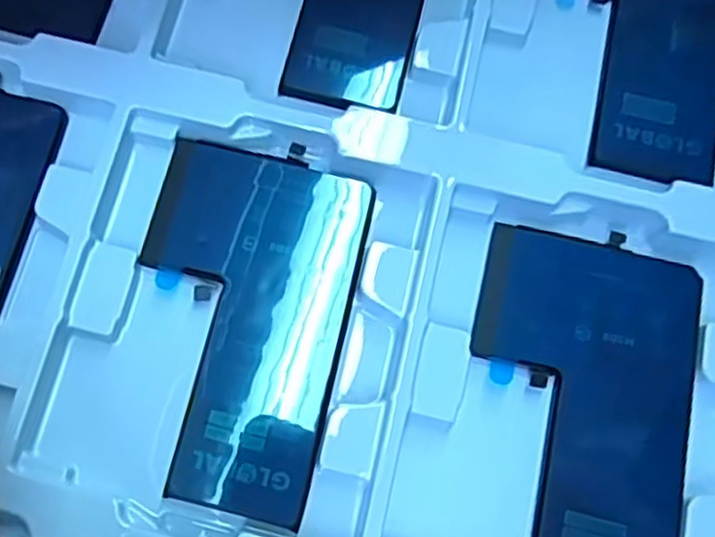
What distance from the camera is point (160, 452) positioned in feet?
0.691

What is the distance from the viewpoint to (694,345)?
0.240m

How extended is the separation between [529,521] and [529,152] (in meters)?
0.112

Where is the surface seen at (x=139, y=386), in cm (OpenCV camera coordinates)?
(-6.5, 3.5, 21.8)

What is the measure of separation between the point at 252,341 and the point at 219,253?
0.098 ft

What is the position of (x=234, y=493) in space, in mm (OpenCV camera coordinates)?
(-34, 63, 204)

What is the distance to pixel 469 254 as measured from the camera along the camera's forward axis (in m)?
0.244

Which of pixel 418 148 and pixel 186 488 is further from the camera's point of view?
pixel 418 148

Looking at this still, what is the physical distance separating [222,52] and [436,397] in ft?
0.448

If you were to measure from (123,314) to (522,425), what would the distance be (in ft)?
0.400

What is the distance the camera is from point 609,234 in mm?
252

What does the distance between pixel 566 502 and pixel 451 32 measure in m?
0.156

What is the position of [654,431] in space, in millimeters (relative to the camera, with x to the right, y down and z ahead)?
(85, 47, 227)

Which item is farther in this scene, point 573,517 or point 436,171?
point 436,171

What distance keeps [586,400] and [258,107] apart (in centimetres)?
13.3

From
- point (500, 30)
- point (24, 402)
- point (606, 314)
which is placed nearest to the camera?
point (24, 402)

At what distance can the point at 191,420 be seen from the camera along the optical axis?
210 mm

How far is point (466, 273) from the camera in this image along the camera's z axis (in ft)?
0.791

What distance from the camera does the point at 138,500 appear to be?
0.666 ft

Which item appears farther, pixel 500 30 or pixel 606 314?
pixel 500 30

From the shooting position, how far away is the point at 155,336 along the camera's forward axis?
22.3 centimetres

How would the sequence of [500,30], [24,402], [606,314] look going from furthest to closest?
[500,30]
[606,314]
[24,402]

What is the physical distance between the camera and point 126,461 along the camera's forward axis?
20.9 centimetres
